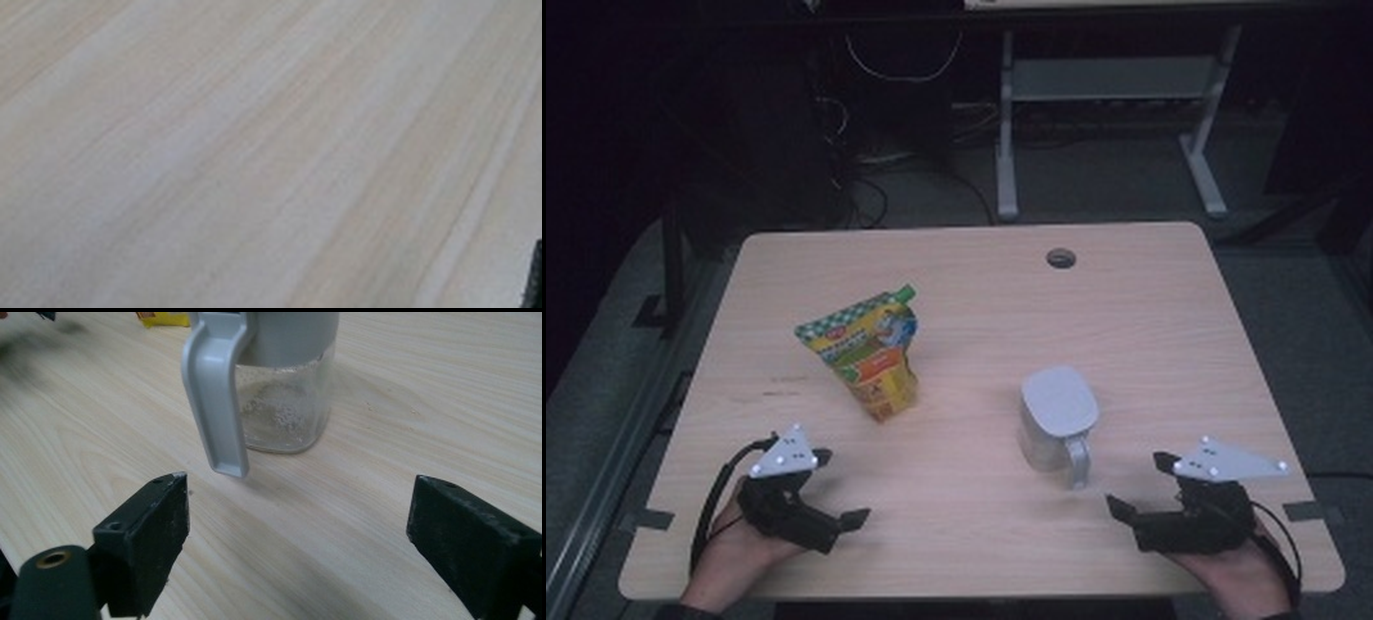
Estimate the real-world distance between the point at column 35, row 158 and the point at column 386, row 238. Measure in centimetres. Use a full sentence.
Taking depth into account, the point at column 35, row 158 and the point at column 386, row 238 are 8.4 centimetres apart.
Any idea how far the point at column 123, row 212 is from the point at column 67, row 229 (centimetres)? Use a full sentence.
The distance from the point at column 123, row 212 to the point at column 67, row 229 is 1.3 centimetres.
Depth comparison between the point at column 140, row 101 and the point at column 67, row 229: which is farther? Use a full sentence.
In terms of distance to the camera, between the point at column 140, row 101 and the point at column 67, row 229 the larger belongs to the point at column 140, row 101.
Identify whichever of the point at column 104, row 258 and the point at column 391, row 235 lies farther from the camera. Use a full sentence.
Comparing how far the point at column 104, row 258 and the point at column 391, row 235 are from the camera, the farther is the point at column 391, row 235.
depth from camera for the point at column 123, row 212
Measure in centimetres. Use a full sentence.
In this image, the depth of the point at column 123, row 212 is roughly 13.6 centimetres.
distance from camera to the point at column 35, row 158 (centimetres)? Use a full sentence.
The point at column 35, row 158 lies at roughly 13.9 centimetres from the camera.
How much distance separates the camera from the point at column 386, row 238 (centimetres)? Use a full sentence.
The point at column 386, row 238 lies at roughly 14.8 centimetres from the camera.
